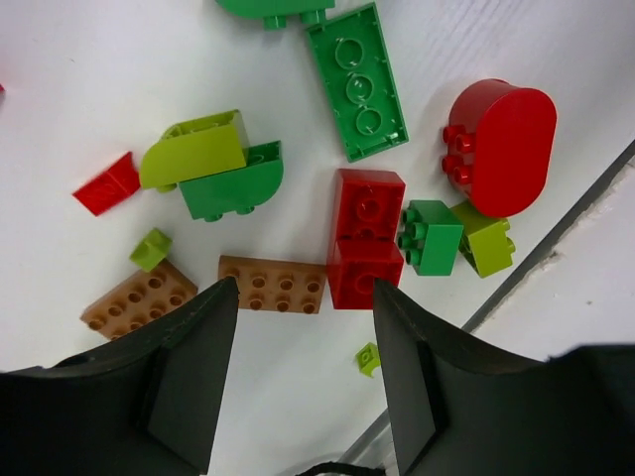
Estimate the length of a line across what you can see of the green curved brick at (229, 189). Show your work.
Physical size ≈ 4.8 cm
Endpoints: (189, 210), (282, 164)
Apparent size = √((282 − 189)² + (210 − 164)²) = 104 px
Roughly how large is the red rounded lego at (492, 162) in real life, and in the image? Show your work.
Physical size ≈ 6.1 cm
Endpoints: (484, 213), (507, 83)
Apparent size = √((507 − 484)² + (213 − 83)²) = 132 px
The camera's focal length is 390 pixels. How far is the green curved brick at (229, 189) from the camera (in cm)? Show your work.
Depth = focal length × physical size ÷ apparent size = 390 × 4.8 ÷ 104 = 18.0 cm
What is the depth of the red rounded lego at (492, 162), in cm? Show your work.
Depth = focal length × physical size ÷ apparent size = 390 × 6.1 ÷ 132 = 18.0 cm
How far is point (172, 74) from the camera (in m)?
0.18
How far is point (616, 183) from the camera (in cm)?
22.5
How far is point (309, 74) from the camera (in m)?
0.18
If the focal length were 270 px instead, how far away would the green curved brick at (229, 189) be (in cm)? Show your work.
Depth = focal length × physical size ÷ apparent size = 270 × 4.8 ÷ 104 = 12.5 cm
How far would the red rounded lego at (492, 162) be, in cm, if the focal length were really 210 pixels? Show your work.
Depth = focal length × physical size ÷ apparent size = 210 × 6.1 ÷ 132 = 9.7 cm
